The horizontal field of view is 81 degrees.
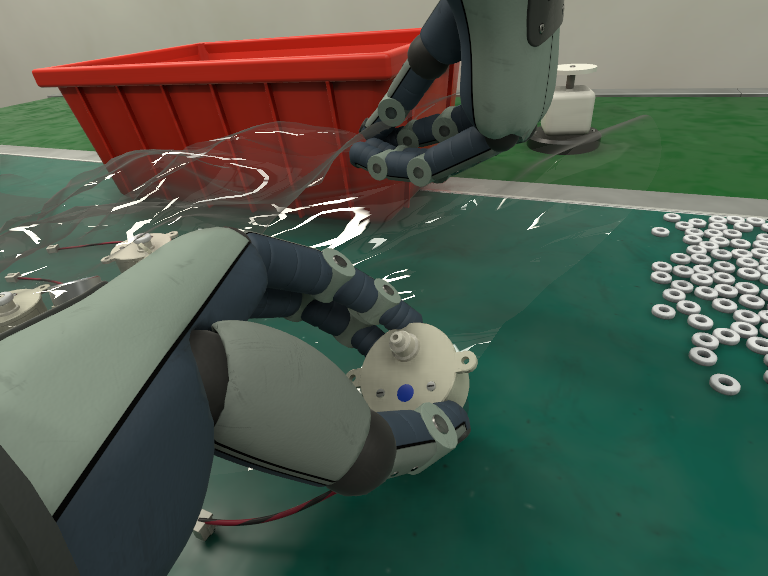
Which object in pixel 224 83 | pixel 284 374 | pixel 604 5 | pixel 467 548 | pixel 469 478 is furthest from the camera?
pixel 604 5

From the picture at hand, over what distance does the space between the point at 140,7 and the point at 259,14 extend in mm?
355

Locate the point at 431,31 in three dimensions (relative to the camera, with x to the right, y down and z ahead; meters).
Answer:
(0.019, -0.103, 0.182)

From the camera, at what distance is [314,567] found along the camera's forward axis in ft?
0.460

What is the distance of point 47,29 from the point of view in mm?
1266

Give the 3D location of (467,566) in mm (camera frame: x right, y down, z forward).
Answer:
(25, 85, 137)

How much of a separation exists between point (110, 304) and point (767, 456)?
0.208 meters

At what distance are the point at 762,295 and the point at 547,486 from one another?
17.3cm

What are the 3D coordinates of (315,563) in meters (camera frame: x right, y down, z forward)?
(-0.021, 0.086, 0.141)

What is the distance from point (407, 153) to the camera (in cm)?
20.1

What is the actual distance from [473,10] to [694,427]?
169 millimetres

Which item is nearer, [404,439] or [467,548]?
[404,439]

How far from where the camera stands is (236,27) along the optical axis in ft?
3.343

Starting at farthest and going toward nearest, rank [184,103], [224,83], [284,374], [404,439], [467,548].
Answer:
[184,103], [224,83], [467,548], [404,439], [284,374]

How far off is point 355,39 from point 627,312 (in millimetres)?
374

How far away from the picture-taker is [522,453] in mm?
169

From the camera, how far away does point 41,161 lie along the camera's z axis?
0.607 meters

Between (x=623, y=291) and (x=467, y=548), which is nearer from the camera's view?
(x=467, y=548)

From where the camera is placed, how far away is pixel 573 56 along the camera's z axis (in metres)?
0.780

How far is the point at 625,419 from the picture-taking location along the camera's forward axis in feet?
0.583

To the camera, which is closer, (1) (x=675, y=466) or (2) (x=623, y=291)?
(1) (x=675, y=466)

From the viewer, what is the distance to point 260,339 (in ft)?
0.267

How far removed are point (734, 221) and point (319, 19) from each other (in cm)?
88.9
